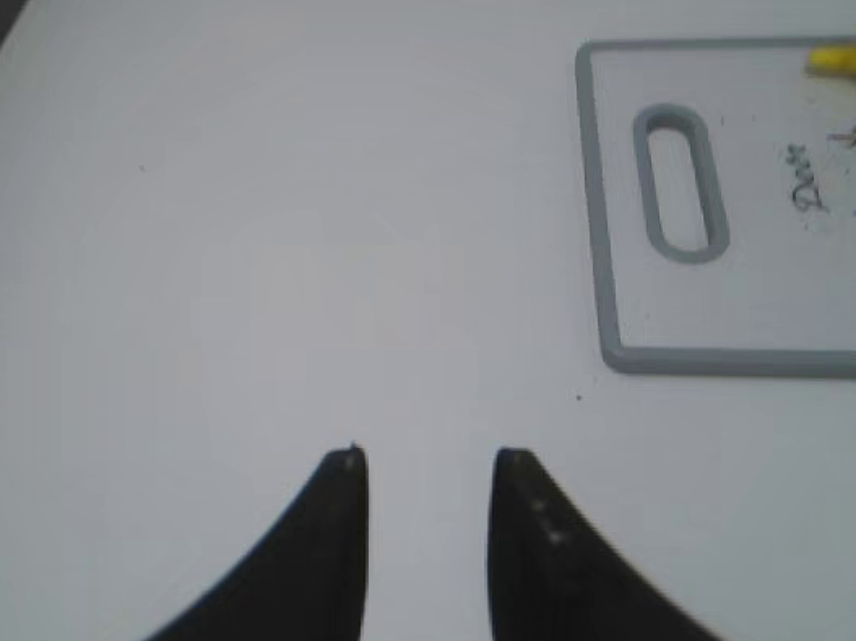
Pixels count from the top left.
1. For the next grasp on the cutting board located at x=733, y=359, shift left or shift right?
right
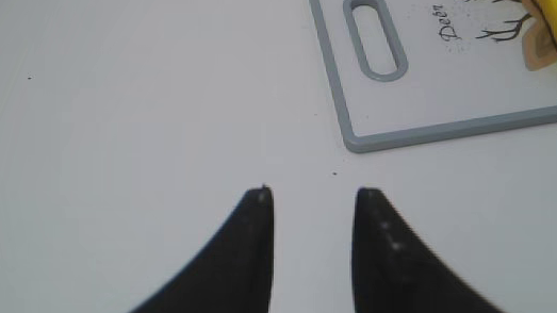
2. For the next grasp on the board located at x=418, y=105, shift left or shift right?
right
